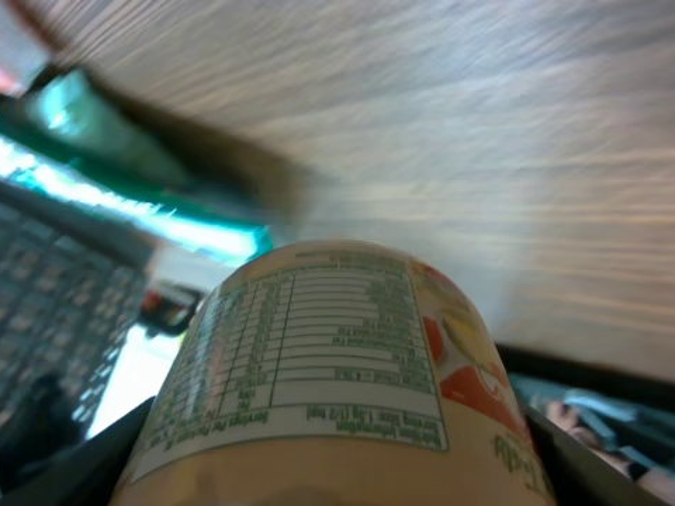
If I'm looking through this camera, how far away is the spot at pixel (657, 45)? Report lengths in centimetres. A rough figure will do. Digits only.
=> 9
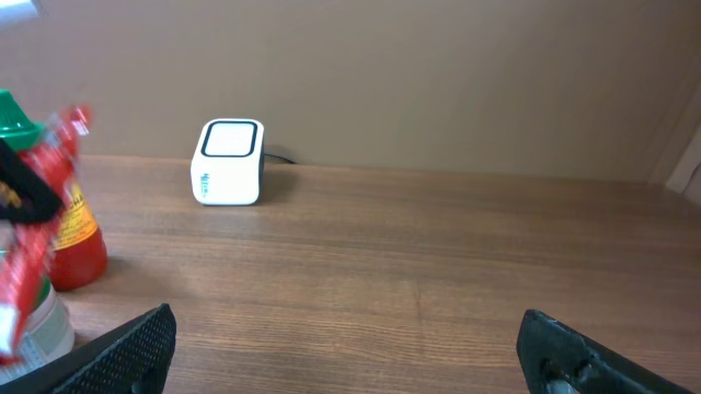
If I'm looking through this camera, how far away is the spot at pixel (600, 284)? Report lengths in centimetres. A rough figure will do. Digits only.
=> 38
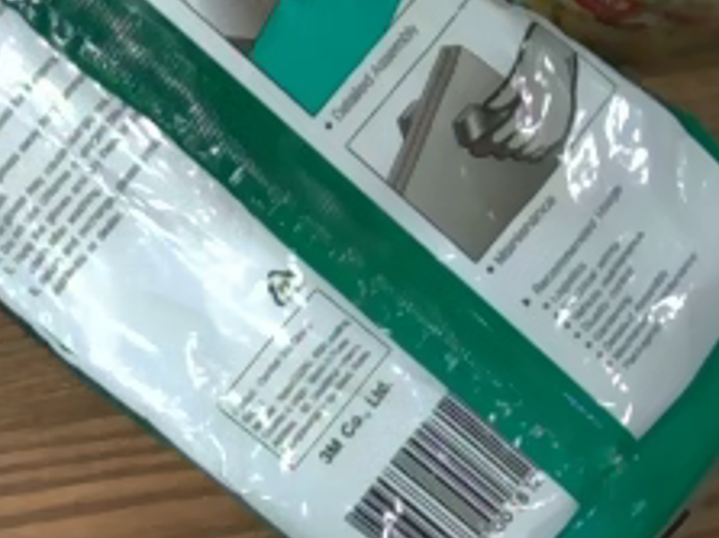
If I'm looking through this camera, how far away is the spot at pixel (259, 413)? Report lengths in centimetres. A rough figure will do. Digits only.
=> 22
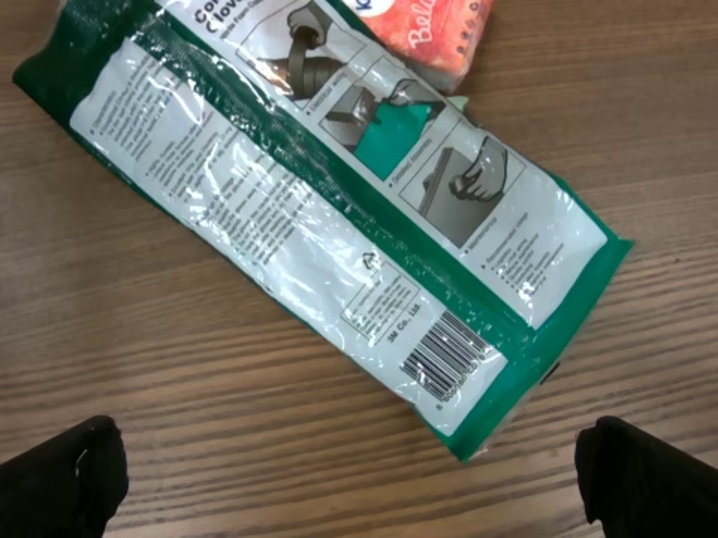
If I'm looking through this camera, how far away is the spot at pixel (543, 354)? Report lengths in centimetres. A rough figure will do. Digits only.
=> 24
